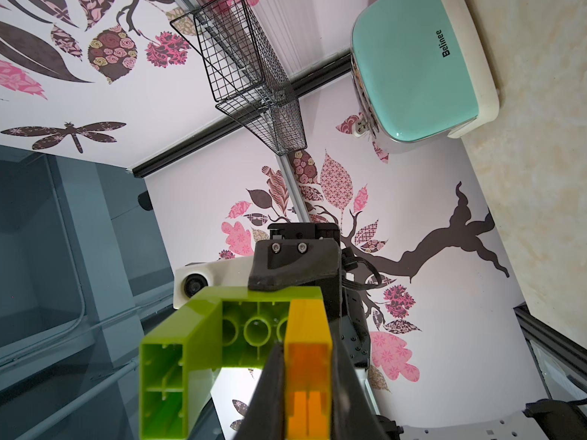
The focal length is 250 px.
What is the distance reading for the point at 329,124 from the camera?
29.53 inches

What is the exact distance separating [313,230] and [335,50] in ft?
2.150

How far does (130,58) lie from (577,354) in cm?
95.3

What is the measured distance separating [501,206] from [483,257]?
0.193 metres

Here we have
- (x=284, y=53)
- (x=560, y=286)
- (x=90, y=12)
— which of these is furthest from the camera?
(x=284, y=53)

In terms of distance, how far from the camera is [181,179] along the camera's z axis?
89.7 cm

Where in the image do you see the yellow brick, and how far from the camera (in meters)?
[307,339], 0.081 meters

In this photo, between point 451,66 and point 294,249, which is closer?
point 294,249

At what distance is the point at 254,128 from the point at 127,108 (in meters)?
0.295

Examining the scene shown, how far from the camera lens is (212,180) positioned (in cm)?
86.5

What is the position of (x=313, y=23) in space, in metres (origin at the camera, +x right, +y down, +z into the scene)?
(0.047, -0.416, 0.559)

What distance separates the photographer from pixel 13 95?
44.7cm

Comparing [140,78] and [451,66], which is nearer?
[451,66]

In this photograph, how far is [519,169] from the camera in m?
0.418

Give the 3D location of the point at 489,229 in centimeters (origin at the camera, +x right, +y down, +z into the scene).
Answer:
(51.9, 2.4, 64.0)

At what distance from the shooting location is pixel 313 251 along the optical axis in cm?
16.3

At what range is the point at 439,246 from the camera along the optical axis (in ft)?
2.237

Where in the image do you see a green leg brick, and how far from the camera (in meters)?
(171, 370), 0.092 meters

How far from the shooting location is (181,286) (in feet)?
0.732
